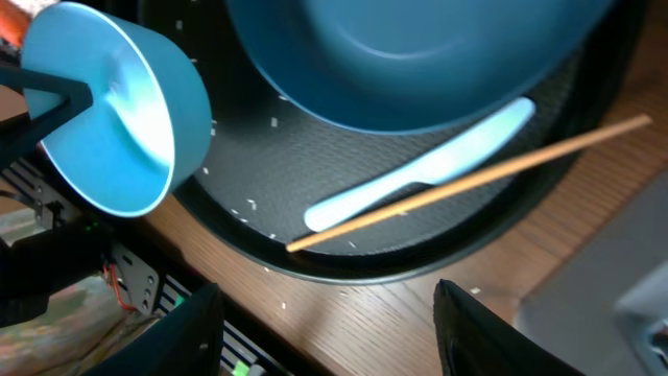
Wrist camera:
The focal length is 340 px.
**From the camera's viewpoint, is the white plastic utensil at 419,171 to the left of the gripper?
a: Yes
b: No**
b

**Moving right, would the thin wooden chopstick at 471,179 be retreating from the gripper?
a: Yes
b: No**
a

